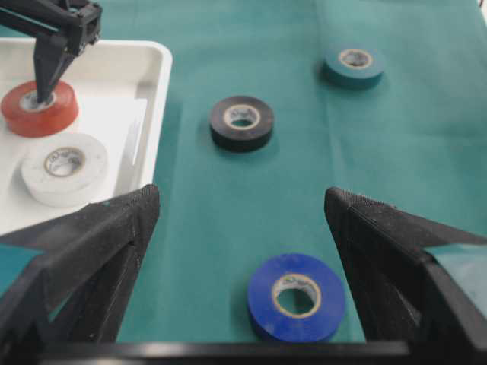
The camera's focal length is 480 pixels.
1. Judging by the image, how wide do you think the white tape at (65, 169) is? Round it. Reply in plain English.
Something like 8cm.
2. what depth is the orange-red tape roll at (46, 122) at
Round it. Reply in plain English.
It's roughly 48cm from the lens.
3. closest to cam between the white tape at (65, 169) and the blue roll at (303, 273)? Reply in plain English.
The blue roll is nearer the lens.
